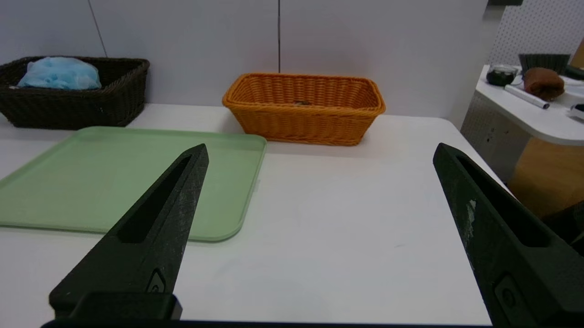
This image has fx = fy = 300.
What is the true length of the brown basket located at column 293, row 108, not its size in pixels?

10.6 inches, roughly.

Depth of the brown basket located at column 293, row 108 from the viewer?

19.7 inches, roughly.

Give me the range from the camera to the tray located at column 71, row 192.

Its depth is about 17.0 inches.

